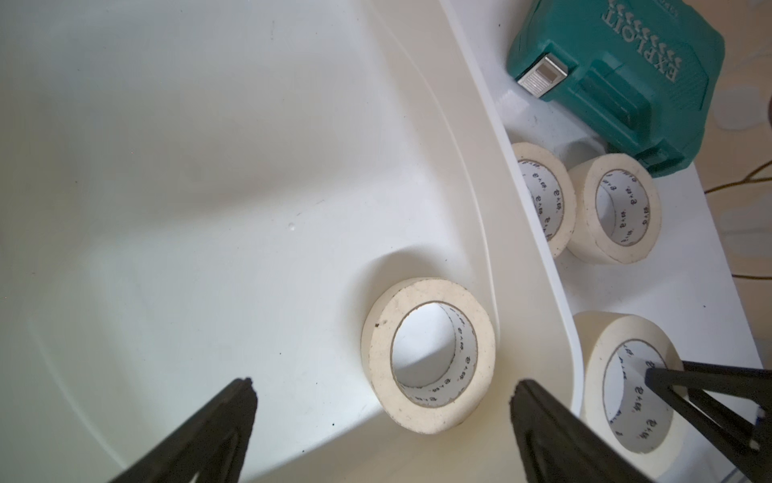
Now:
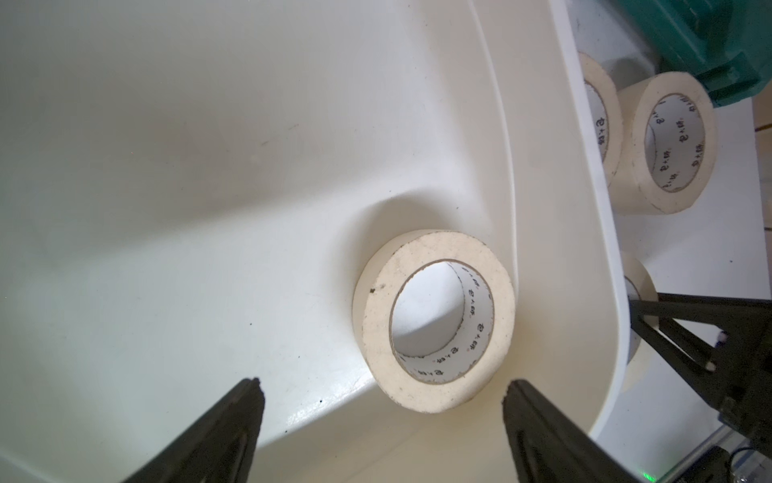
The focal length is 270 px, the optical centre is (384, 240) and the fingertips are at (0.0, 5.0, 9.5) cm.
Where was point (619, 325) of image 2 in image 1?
[572, 351]
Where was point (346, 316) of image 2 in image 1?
[356, 349]
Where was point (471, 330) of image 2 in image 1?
[460, 363]
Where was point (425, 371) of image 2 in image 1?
[421, 397]
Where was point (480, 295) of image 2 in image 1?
[466, 332]
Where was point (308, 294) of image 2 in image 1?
[324, 330]
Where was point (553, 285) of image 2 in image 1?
[524, 323]
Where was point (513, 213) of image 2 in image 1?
[489, 264]
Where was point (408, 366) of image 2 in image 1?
[407, 393]
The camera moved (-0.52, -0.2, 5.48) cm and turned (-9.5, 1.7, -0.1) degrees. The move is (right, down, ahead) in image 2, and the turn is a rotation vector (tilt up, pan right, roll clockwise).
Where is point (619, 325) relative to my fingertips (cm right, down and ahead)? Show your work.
Same point in image 1: (572, 351)
Lens distortion: small
With the camera's turn undone = (572, 351) rotated by (9.5, -1.7, 0.1) degrees = (551, 300)
Shift in x = 551 - 619 = -68 px
Pixels from centre = 551 - 384 = 167 px
Depth = (focal length * move right - pixels from centre * move ahead) / shift = (270 * (-0.52) - 167 * 5.48) / (-68) = (-140.4 - 915.16) / (-68) = -1055.56 / (-68) = 15.5 cm
Right of the camera: about 13.6 cm
Down from the camera: about 4.6 cm
Offset = (right, down, depth) - fingertips = (13.6, 4.6, 15.5) - (0.0, 5.0, 9.5) = (13.6, -0.4, 6.0) cm
Between the fingers? no
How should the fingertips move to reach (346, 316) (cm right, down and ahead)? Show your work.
Same point in image 1: (356, 349)
Lens distortion: small, but non-square pixels can throw off triangulation
Depth by eye: about 19.8 cm
Right of the camera: about -2.8 cm
Down from the camera: about 5.2 cm
Offset = (right, down, depth) - fingertips = (-2.8, 5.2, 19.8) - (0.0, 5.0, 9.5) = (-2.8, 0.2, 10.3) cm
Between the fingers? no
